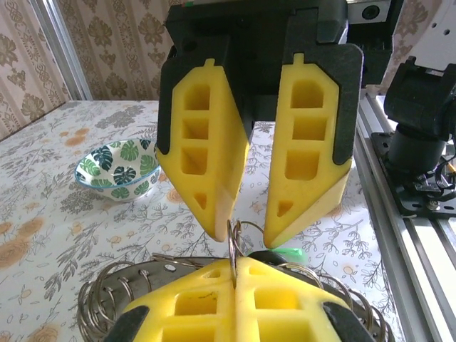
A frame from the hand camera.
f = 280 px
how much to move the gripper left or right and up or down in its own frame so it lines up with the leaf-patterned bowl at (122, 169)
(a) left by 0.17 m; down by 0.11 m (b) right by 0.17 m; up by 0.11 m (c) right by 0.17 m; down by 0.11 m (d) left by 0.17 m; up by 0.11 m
a

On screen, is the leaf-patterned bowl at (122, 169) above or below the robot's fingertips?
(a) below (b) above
b

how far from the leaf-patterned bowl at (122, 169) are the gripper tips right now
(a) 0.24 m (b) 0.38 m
b

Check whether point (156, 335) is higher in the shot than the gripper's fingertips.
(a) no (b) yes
a

